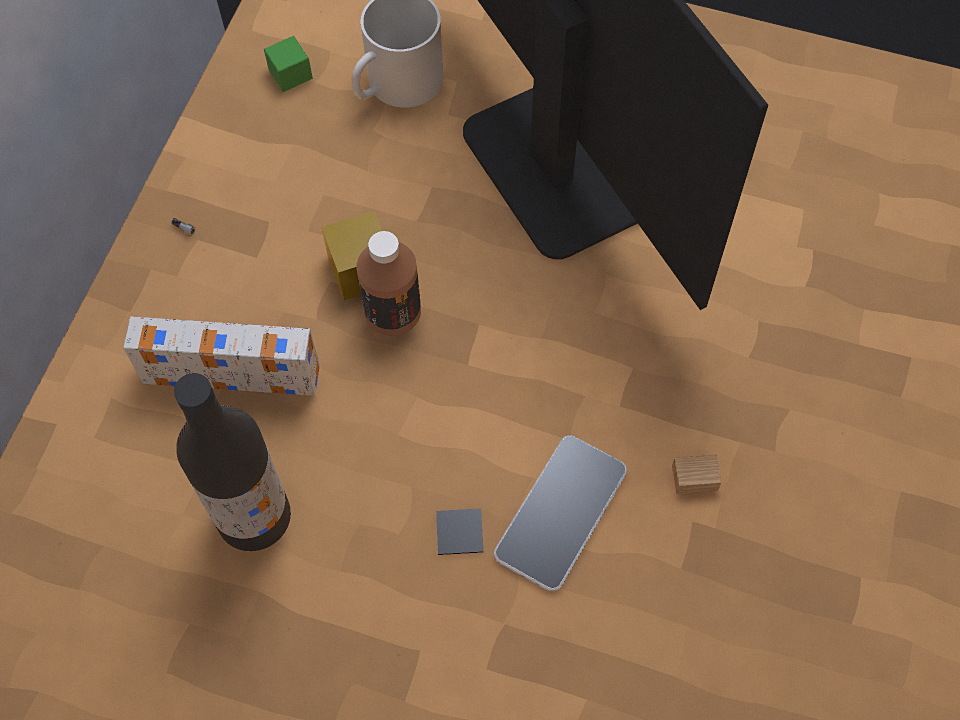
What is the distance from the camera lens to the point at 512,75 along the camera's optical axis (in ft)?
5.151

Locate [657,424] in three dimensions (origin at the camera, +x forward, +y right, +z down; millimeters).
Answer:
(1364, 186, 68)

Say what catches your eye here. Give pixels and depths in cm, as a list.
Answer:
- box (224, 355): 131.1 cm
- monitor (631, 125): 127.4 cm

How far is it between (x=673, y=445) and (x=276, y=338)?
1.390 ft

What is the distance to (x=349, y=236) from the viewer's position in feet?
4.592

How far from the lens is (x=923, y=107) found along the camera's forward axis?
154.3cm

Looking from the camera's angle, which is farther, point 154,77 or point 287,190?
point 154,77

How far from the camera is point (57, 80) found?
156.6 cm

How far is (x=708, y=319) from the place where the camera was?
55.88 inches

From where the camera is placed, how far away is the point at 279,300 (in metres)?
1.434

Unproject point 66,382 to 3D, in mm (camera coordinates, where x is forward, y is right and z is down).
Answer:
(1392, -442, 24)

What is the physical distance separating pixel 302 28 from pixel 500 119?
28.4cm

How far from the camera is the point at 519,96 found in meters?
1.543

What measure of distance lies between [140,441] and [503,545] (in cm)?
39.6

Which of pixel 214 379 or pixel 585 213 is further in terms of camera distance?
pixel 585 213

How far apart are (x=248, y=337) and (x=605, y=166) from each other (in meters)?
0.417

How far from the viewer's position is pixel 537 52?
1.339 meters

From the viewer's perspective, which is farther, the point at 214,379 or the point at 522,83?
the point at 522,83
